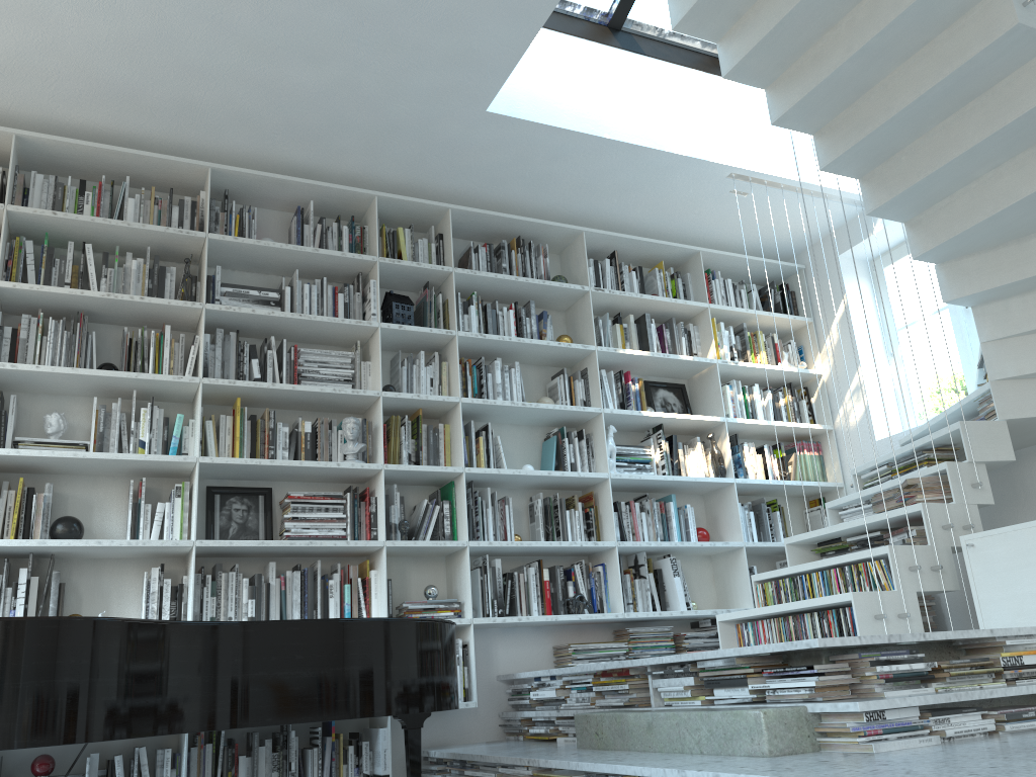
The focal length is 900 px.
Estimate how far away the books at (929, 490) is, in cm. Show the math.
Edge pixels: (903, 490), (950, 490)
True span ≈ 20.4 cm
Span in pixels = 950 - 903 = 47 px
Distance from the camera = focal length · true span / span in pixels = 900 · 20.4 / 47 = 390.6 cm
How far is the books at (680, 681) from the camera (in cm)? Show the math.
Edge pixels: (651, 683), (701, 680)
True span ≈ 18.3 cm
Span in pixels = √((701 - 651)² + (683 - 680)²) = 50 px
Distance from the camera = focal length · true span / span in pixels = 900 · 18.3 / 50 = 329.4 cm
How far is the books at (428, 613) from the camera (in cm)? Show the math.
Edge pixels: (395, 614), (460, 614)
True span ≈ 31.2 cm
Span in pixels = 460 - 395 = 65 px
Distance from the camera = focal length · true span / span in pixels = 900 · 31.2 / 65 = 432.0 cm
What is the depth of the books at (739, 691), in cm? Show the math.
Edge pixels: (712, 692), (765, 693)
True span ≈ 17.7 cm
Span in pixels = √((765 - 712)² + (693 - 692)²) = 53 px
Distance from the camera = focal length · true span / span in pixels = 900 · 17.7 / 53 = 300.6 cm
